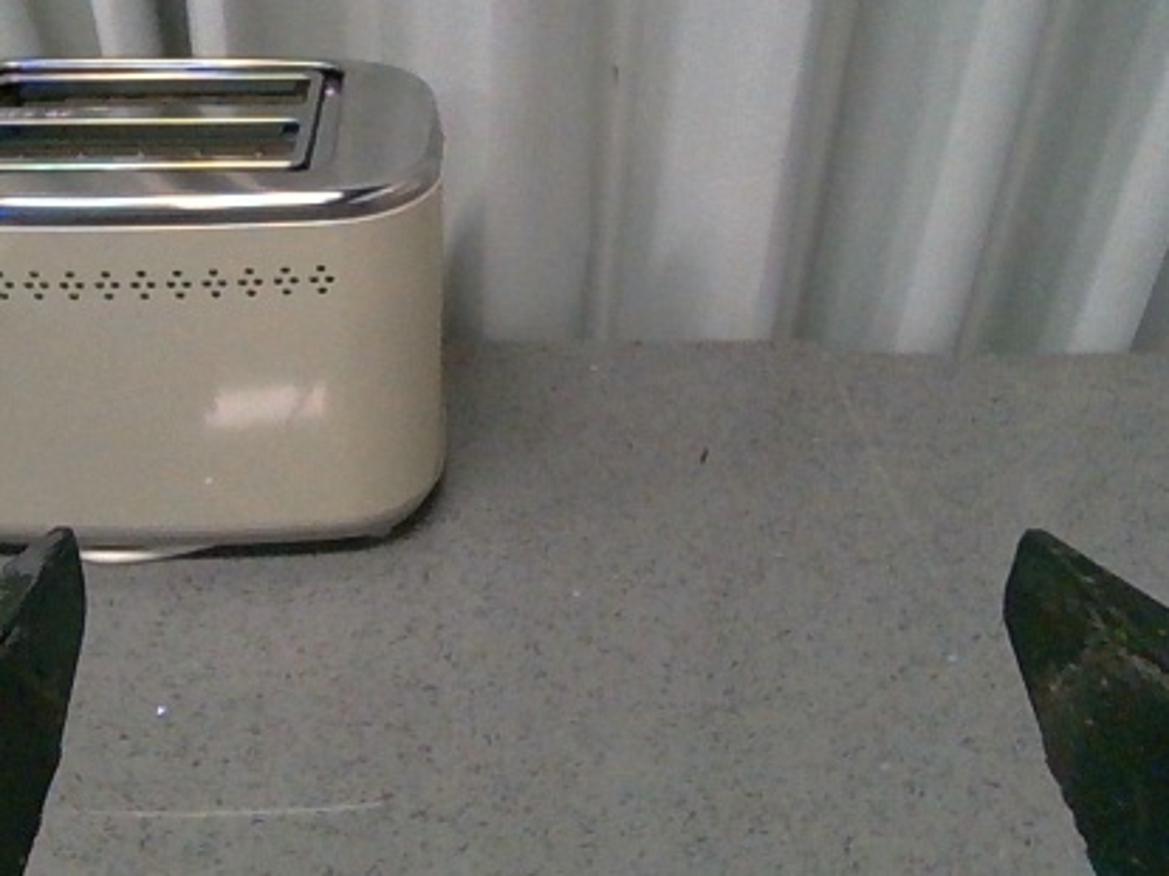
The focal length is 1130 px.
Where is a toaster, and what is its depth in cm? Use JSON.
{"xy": [136, 286], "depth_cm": 41.9}
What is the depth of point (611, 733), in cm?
42.3
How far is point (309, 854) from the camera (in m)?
0.379
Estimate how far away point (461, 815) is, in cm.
39.2
